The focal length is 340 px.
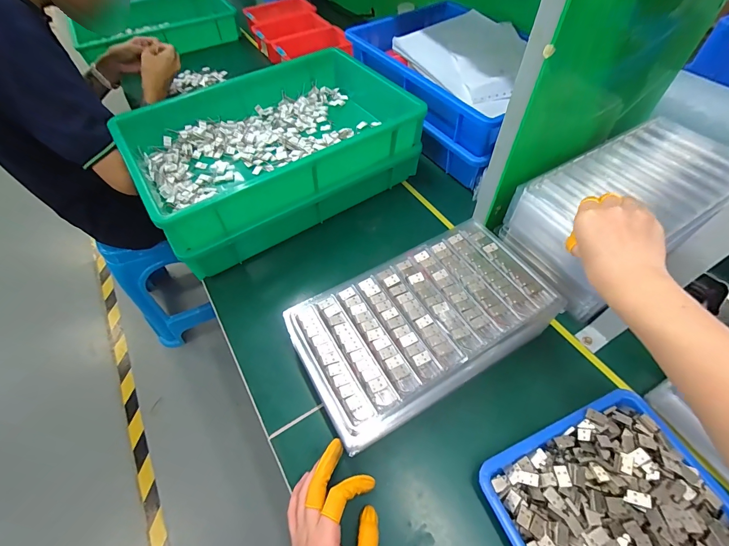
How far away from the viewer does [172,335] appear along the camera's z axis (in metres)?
1.260

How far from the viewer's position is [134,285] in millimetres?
1065

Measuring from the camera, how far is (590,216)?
33.6 cm

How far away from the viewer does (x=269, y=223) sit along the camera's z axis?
0.520 meters

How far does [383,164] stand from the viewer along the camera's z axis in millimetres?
576

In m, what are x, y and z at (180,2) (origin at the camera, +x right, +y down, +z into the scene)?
(-0.601, -0.883, 1.125)

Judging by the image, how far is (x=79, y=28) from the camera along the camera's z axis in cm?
68.5

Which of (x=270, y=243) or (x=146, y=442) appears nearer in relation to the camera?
(x=270, y=243)

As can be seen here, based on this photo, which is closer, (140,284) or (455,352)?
(455,352)

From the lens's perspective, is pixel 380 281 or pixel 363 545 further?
pixel 380 281

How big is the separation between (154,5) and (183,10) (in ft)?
0.375

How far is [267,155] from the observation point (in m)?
0.597

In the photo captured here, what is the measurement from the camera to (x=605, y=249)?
0.319 metres

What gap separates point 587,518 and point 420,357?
0.710ft

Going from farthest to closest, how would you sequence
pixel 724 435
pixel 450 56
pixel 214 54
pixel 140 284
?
1. pixel 140 284
2. pixel 214 54
3. pixel 450 56
4. pixel 724 435

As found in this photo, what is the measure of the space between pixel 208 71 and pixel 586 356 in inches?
42.24

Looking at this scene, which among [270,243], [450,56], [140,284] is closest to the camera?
[270,243]

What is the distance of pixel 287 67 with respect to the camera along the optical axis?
2.089 feet

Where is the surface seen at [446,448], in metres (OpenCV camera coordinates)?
(0.095, 0.204, 0.400)

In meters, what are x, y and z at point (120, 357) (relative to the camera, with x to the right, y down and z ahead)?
(-0.916, 0.317, 1.297)

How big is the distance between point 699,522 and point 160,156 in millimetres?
818

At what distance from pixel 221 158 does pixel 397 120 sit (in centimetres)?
30.9

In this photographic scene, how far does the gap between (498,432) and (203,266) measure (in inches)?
17.89
